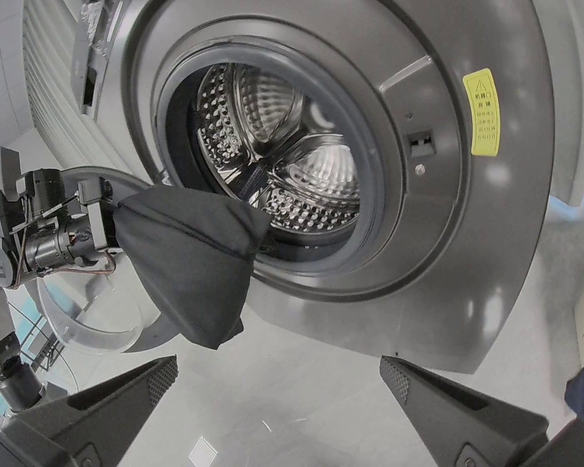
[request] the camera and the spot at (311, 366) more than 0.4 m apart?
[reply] Yes.
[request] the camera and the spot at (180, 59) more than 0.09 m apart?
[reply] Yes.
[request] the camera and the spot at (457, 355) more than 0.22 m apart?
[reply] Yes.
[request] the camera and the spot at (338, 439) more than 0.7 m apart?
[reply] No.
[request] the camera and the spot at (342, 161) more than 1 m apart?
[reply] No.
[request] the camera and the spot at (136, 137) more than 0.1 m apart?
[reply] Yes.
